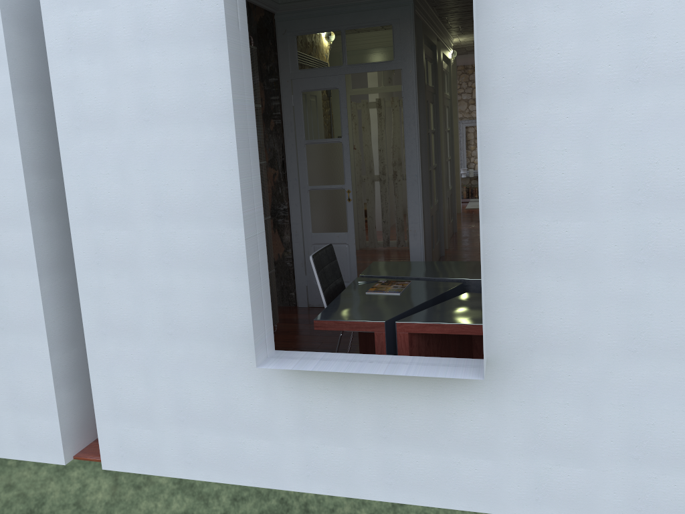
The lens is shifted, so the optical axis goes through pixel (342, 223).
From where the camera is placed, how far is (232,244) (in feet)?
8.84

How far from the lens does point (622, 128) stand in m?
2.18

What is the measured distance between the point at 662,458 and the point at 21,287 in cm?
307

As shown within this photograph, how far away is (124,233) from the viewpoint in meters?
2.85

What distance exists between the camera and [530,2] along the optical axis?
220cm

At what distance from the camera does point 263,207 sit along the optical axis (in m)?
4.20

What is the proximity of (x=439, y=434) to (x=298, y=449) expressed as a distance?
0.67 metres

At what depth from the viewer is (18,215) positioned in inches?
118

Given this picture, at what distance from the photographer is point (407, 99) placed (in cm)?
521

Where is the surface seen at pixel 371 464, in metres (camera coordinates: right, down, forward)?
(0.13, 1.09, 2.68)

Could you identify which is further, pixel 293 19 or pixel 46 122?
pixel 293 19

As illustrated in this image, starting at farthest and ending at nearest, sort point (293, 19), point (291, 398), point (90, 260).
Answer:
point (293, 19) > point (90, 260) > point (291, 398)

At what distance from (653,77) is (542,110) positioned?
0.39 meters

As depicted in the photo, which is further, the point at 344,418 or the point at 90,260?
the point at 90,260

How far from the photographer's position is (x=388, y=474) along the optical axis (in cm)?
266

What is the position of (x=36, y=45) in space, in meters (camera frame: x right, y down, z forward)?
(-1.57, -0.92, 3.05)

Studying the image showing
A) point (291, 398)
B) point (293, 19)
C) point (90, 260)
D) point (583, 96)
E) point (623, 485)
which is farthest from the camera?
point (293, 19)

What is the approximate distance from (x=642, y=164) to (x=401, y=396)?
135 cm

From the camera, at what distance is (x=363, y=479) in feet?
8.86

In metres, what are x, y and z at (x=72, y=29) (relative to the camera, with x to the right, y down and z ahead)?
(-1.25, -0.90, 2.74)

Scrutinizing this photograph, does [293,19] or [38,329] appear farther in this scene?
[293,19]

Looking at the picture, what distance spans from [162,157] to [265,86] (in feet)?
9.92

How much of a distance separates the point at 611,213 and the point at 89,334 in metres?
2.50
